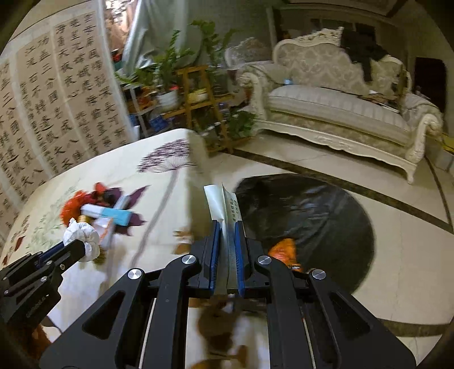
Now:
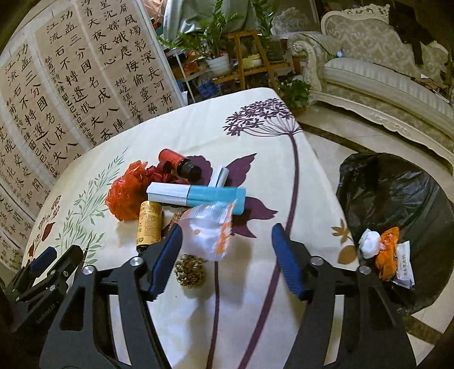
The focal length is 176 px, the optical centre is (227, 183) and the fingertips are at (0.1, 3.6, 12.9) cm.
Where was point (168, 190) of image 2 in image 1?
[92, 209]
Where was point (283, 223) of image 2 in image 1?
[145, 228]
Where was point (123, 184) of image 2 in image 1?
[69, 205]
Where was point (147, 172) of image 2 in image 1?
[85, 197]
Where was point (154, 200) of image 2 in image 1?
[85, 215]
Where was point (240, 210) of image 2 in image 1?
[121, 222]
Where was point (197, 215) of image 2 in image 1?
[96, 223]
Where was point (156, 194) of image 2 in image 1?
[85, 211]
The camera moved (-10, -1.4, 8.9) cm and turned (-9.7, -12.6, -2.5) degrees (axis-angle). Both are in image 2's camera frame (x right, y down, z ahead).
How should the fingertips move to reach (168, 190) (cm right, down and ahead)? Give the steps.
Same point in image 1: (92, 209)
Lens distortion: too large to triangulate
Depth by eye ≈ 15.3 cm
Right of the camera ≈ -5.4 cm
Down from the camera ≈ 0.7 cm
From the fingertips = (right, down, depth) - fingertips = (-5.4, 0.7, 15.3) - (0.1, 3.6, 12.9) = (-5.5, -2.9, 2.4) cm
Would the fingertips close on that exact spot? no
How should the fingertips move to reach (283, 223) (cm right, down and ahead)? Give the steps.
Same point in image 1: (145, 228)
Lens distortion: too large to triangulate
Depth by eye ≈ 13.3 cm
Right of the camera ≈ 4.5 cm
Down from the camera ≈ 3.2 cm
From the fingertips = (right, down, depth) - fingertips = (4.5, 3.2, 13.3) - (0.1, 3.6, 12.9) = (4.4, -0.4, 0.4) cm
Would the fingertips close on that exact spot? maybe
